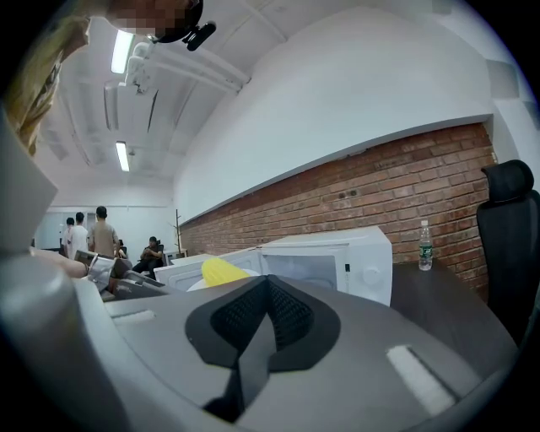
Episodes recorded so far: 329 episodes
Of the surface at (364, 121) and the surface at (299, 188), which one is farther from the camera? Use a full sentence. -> Given the surface at (299, 188) and the surface at (364, 121), the farther one from the lens is the surface at (299, 188).
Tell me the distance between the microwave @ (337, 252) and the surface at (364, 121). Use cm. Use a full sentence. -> As the crow flies, the microwave @ (337, 252) to the surface at (364, 121) is 68.7 cm.
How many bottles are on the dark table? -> One
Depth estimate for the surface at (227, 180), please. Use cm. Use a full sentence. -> Seen from the camera, the surface at (227, 180) lies at a depth of 129.8 cm.
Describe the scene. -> A wide-angle view shows a gripper in an indoor room with a white microwave, its door open, in front of it. A low brick wall runs along the right side beneath a white wall, with a dark table and a black chair nearby. Several people are in the background on the left, under ceiling lights.
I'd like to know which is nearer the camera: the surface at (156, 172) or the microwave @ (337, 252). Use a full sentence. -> Of the two, the surface at (156, 172) and the microwave @ (337, 252), the one nearest the camera is the microwave @ (337, 252).
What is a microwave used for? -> It is used for heating or cooking food.
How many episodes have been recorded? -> So far, 329 episodes have been recorded.
